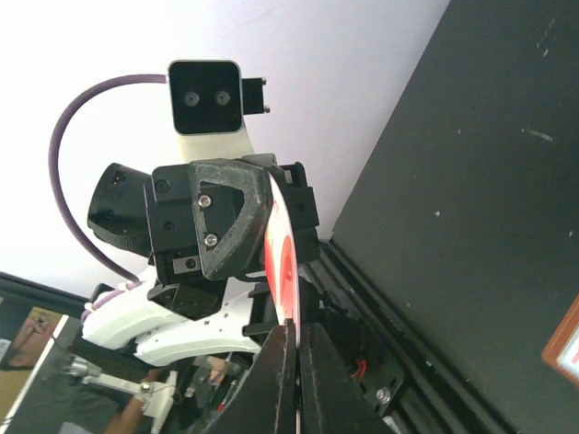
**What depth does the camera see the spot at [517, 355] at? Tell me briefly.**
282 millimeters, roughly.

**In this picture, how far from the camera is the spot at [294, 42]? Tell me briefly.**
That's 655 millimeters.

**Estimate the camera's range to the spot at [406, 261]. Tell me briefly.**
Roughly 451 millimeters.

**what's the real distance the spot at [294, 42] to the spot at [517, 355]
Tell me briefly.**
Estimated: 593 millimeters.

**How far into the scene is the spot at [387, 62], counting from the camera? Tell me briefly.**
Somewhere near 695 millimeters.

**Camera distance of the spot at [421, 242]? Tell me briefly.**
Maybe 439 millimeters.

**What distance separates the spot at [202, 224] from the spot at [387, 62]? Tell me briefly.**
Close to 634 millimeters.

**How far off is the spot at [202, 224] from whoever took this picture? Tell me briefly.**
That's 189 millimeters.

